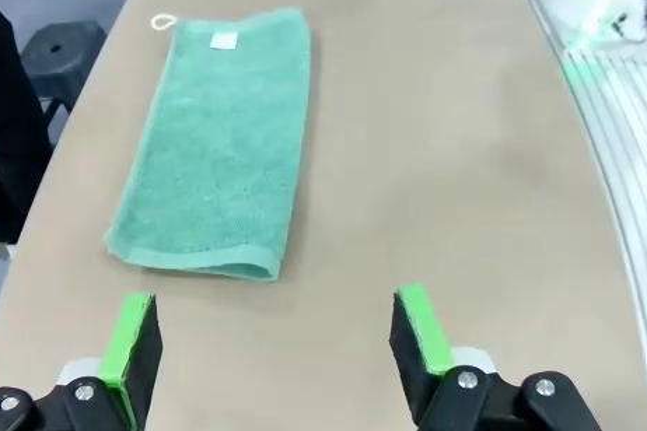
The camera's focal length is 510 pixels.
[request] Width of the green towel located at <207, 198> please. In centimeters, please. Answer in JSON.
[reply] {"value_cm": 17.0}
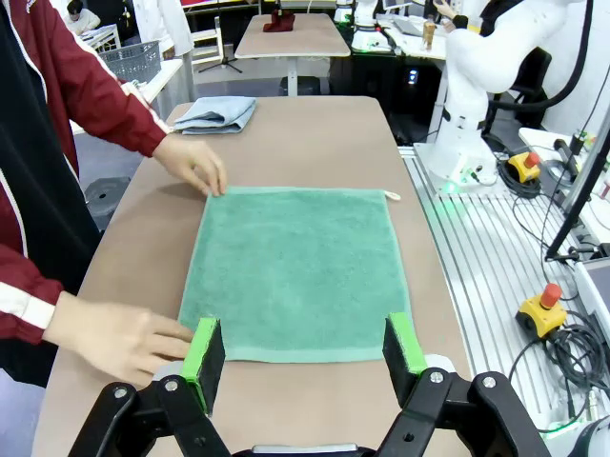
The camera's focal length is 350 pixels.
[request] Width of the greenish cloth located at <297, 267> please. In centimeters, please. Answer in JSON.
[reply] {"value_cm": 33.1}
